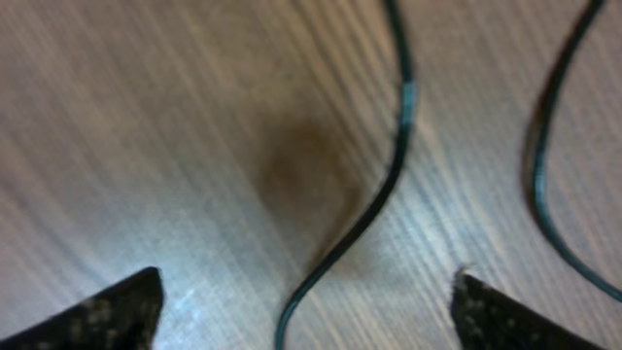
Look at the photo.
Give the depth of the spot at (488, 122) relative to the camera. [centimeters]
Somewhere near 14.4 cm.
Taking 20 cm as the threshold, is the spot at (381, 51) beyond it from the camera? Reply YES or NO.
NO
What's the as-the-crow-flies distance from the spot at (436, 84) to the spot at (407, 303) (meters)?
approx 0.105 m
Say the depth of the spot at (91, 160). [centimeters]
Approximately 14.0 cm.
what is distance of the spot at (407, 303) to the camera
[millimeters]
154 mm or so.
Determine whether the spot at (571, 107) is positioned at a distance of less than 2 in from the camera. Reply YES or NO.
NO
